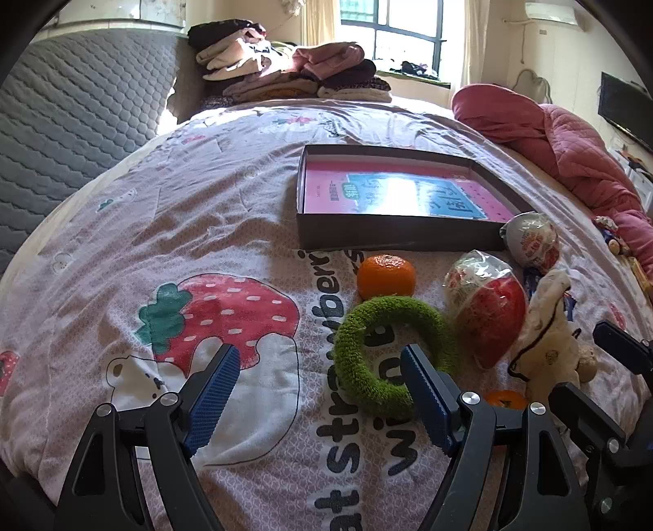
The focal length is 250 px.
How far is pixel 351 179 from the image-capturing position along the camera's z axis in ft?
1.064

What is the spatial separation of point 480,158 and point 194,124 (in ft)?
2.694

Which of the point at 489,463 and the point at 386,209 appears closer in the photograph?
the point at 489,463

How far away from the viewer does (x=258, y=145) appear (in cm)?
42.3

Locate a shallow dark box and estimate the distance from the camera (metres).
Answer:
(391, 239), 0.211 metres

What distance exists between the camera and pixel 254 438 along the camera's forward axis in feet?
0.348

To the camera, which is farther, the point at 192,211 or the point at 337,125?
the point at 337,125

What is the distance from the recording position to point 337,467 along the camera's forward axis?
10.1cm

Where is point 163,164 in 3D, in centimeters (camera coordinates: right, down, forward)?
(-31.3, -22.7, 38.5)

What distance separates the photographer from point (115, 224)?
0.779ft

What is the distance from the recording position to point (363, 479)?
9.6 cm

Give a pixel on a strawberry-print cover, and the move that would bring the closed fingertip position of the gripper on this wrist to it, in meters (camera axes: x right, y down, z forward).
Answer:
[204, 245], offset (-0.114, -0.068, 0.093)

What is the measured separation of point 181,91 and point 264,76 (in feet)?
1.381

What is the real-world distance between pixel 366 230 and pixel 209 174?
27.3 centimetres

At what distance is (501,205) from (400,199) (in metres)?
0.172

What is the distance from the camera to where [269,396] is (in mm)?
125

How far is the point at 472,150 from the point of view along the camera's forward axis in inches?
19.31

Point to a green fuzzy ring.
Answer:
[368,363]

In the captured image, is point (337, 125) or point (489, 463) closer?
point (489, 463)

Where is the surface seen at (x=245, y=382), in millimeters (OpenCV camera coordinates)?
(-44, 58, 131)
